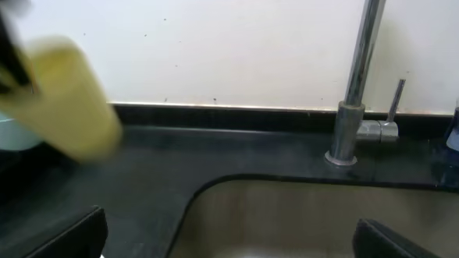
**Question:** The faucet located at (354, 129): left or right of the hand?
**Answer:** Right

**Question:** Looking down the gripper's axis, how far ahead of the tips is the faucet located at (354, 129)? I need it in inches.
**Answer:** 10.6in

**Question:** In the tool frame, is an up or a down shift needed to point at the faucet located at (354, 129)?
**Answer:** Down

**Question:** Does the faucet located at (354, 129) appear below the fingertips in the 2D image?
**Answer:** No

